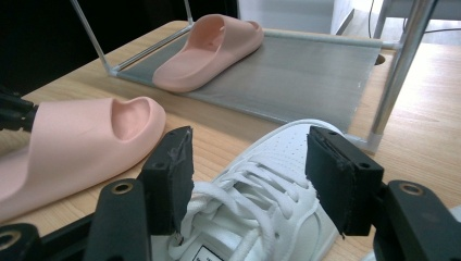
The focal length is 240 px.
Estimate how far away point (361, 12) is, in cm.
213.5
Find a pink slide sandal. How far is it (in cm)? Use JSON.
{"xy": [95, 136], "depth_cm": 25.2}
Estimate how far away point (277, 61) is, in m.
0.420
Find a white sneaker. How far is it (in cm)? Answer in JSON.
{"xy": [257, 219], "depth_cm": 11.9}
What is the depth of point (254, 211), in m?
0.124
